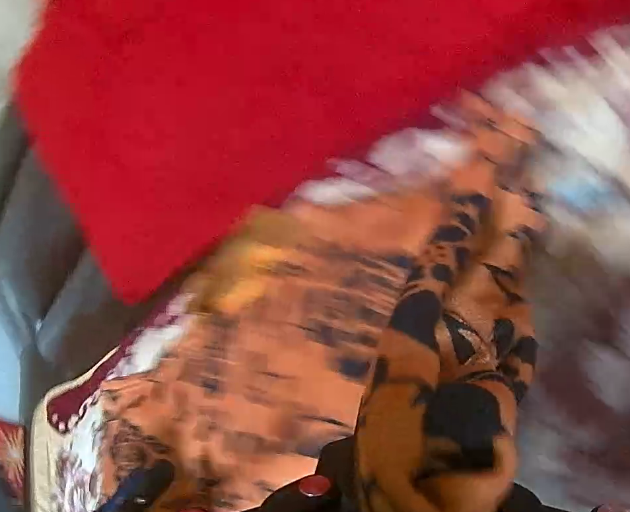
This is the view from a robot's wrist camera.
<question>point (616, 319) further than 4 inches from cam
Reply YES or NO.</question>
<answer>YES.</answer>
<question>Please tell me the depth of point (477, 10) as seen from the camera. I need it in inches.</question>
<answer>Somewhere near 10.6 inches.</answer>
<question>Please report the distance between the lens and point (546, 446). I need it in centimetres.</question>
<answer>Its depth is about 15.4 centimetres.</answer>
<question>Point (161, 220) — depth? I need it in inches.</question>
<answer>Roughly 17.6 inches from the viewpoint.</answer>
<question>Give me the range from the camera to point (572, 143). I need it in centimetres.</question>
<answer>Around 21.9 centimetres.</answer>
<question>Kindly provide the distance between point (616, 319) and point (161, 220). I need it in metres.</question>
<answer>I'd say 0.440 metres.</answer>
